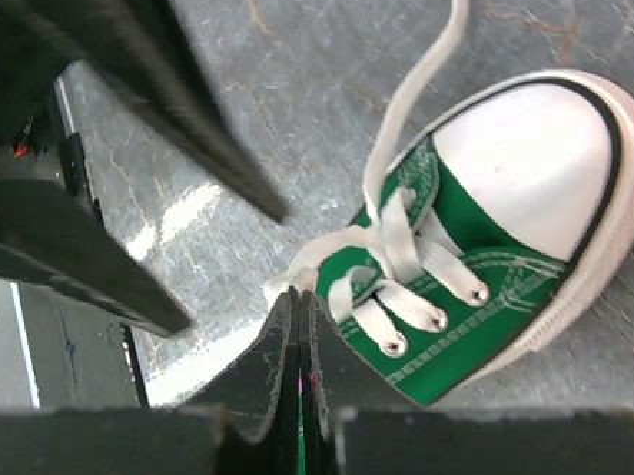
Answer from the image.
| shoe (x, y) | (498, 259) |
